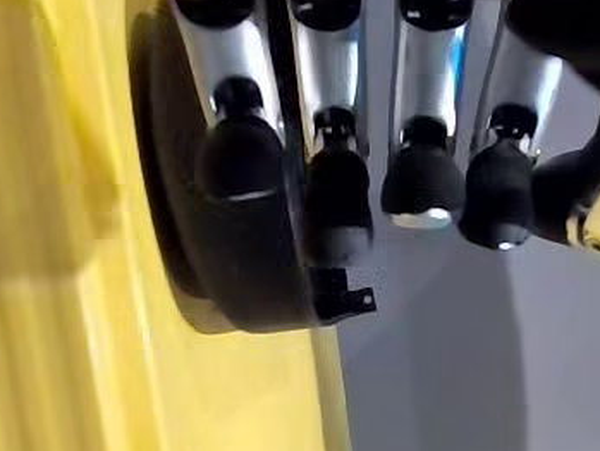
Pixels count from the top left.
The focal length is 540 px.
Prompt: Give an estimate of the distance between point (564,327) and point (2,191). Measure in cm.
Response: approx. 81.1 cm

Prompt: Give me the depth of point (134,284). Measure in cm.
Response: approx. 14.6 cm

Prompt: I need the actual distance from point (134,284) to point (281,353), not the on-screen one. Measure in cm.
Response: approx. 17.1 cm

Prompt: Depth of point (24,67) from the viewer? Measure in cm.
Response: approx. 13.1 cm

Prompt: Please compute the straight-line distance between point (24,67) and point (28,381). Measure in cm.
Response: approx. 6.9 cm

